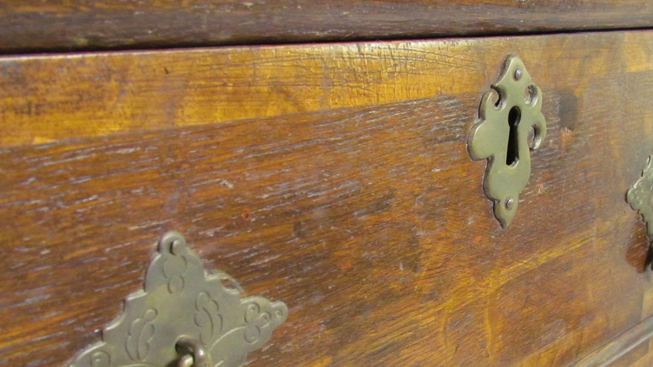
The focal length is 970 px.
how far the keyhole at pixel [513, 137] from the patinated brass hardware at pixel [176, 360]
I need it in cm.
16.6
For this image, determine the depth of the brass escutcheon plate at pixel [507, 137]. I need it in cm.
38.6
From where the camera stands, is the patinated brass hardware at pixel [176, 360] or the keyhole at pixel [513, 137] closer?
patinated brass hardware
